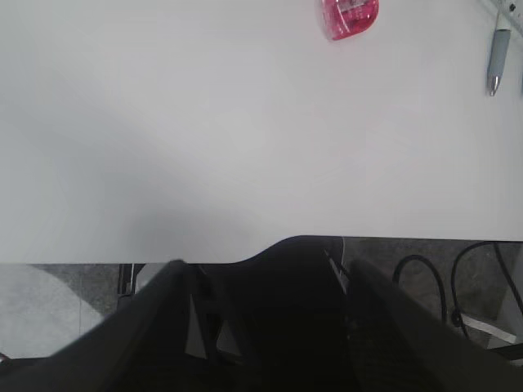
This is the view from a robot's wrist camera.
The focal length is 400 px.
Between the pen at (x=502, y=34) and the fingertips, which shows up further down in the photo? the fingertips
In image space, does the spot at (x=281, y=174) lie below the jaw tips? no
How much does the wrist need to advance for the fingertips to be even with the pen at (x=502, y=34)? 272 mm
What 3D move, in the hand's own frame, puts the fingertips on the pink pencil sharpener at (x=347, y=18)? right by 58 mm; up by 79 mm; forward by 216 mm
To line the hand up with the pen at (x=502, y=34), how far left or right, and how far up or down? right by 203 mm; up by 67 mm
